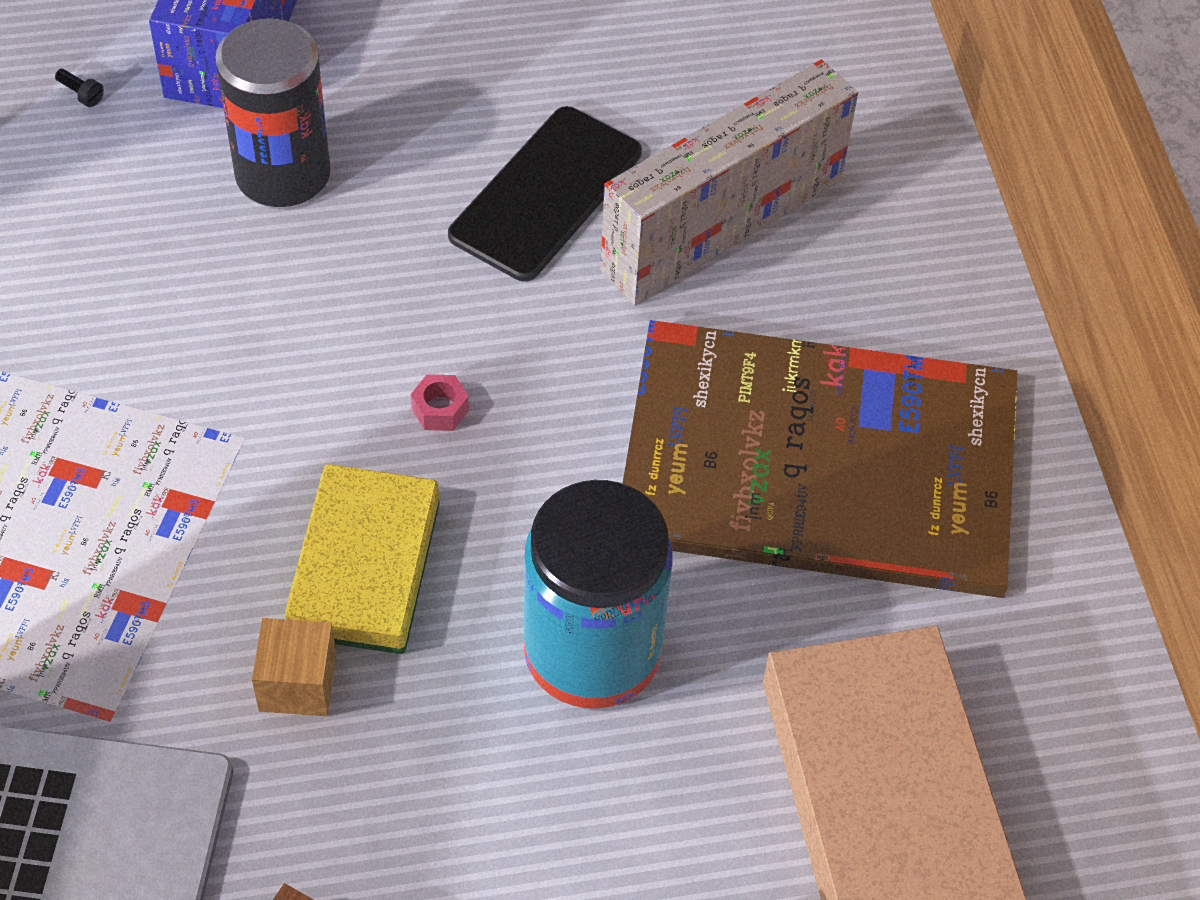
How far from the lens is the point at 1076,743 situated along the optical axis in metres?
1.276

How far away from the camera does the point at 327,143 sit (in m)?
1.471

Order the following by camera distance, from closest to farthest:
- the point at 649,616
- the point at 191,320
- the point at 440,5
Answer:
the point at 649,616 → the point at 191,320 → the point at 440,5

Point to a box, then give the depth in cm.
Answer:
(726, 181), 140.5 cm

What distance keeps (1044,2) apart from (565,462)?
1.390 feet

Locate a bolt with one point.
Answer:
[84,89]

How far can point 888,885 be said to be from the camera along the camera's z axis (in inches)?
46.48

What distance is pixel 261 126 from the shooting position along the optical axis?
140.7 cm

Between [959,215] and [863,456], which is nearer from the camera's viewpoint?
[863,456]

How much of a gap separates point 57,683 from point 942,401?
1.905 feet

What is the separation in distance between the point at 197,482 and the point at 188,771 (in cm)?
20.5

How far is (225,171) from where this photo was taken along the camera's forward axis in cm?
149.7

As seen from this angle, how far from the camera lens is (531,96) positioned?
5.069 feet

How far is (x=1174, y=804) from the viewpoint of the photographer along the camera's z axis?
1256 mm

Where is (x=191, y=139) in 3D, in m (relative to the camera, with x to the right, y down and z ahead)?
(-0.287, -0.218, 1.512)

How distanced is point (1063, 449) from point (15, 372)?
26.77 inches

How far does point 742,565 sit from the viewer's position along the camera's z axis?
1.335 m

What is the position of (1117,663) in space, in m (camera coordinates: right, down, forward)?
(0.314, 0.129, 1.306)

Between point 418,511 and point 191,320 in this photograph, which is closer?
point 418,511
